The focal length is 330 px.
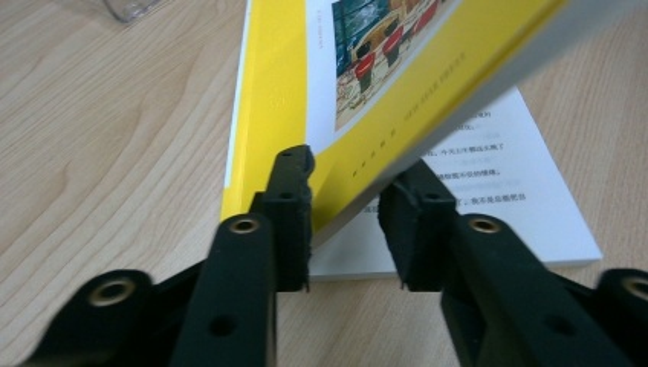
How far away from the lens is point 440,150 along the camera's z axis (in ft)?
0.526

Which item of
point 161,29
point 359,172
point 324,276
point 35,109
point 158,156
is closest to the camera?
point 359,172

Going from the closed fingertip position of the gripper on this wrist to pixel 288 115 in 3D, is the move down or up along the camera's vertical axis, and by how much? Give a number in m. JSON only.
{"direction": "up", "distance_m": 0.041}

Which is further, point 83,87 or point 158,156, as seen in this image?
point 83,87

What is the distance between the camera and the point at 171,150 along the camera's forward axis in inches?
6.78

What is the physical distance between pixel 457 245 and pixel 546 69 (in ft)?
0.544

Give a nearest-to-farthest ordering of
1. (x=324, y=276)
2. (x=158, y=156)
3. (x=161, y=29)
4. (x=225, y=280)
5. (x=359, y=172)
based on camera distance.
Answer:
(x=225, y=280) < (x=359, y=172) < (x=324, y=276) < (x=158, y=156) < (x=161, y=29)

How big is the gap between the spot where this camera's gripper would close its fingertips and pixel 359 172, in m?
0.021

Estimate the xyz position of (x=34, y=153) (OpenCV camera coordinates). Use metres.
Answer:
(-0.155, -0.016, 0.177)

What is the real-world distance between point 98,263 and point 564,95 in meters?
0.242

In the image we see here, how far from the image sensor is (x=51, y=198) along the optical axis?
6.35 inches

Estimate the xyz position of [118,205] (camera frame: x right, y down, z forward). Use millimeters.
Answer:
(-97, 11, 157)

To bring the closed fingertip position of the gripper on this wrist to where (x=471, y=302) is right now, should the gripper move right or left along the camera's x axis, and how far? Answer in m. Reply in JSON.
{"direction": "right", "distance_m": 0.021}

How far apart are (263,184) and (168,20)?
0.167 meters

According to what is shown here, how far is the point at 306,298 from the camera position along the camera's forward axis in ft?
0.428

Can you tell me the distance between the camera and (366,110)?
103 mm

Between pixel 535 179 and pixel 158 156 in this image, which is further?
pixel 158 156

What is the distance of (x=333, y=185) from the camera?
0.342 feet

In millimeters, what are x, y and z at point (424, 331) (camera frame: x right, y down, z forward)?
(37, 55, 121)

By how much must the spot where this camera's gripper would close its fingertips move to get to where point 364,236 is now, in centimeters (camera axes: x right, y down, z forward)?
(0.7, 1.6, 2.9)

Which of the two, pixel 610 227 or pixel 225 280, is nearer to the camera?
pixel 225 280

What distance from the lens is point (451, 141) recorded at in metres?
0.163

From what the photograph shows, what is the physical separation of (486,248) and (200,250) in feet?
0.381

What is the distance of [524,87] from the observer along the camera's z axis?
17.8cm

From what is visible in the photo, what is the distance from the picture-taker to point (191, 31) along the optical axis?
0.225 meters

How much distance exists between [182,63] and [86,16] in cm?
10.6
